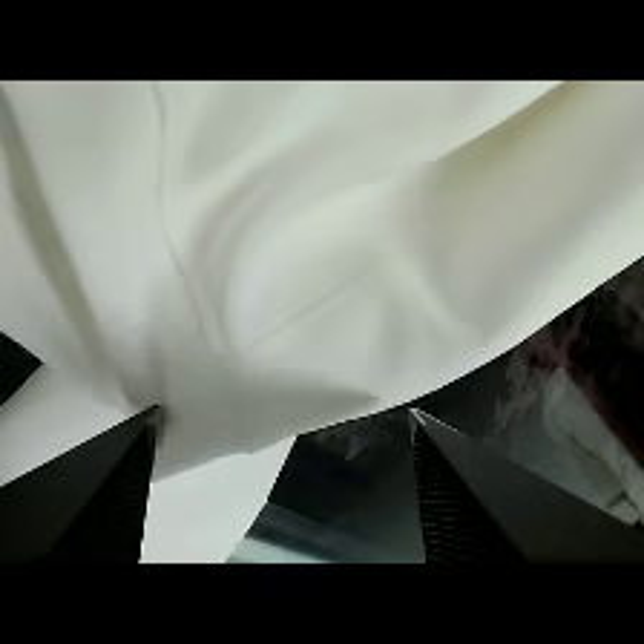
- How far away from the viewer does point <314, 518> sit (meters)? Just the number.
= 0.358
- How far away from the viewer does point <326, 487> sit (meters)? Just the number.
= 0.345
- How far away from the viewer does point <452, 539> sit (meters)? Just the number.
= 0.160
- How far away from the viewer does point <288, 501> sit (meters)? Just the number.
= 0.338
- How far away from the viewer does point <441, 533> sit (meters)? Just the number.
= 0.167
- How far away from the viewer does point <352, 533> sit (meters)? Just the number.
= 0.383
